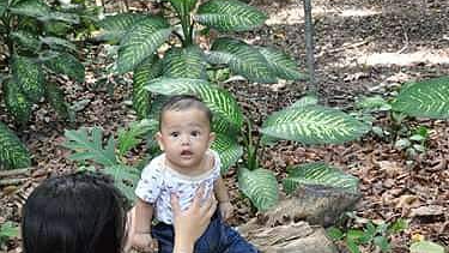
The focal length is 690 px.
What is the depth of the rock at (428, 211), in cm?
322.1
